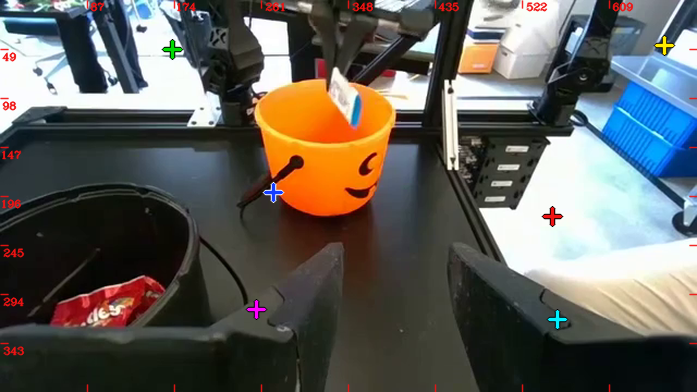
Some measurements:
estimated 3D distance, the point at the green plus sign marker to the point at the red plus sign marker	3139 mm.
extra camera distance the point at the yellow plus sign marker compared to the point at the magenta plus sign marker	2151 mm.
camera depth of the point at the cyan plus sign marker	61 mm.
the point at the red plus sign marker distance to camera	1683 mm.
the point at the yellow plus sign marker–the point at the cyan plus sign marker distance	3074 mm.
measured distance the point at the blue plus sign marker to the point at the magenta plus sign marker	465 mm.
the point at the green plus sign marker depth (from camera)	2998 mm.
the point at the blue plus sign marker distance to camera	519 mm.
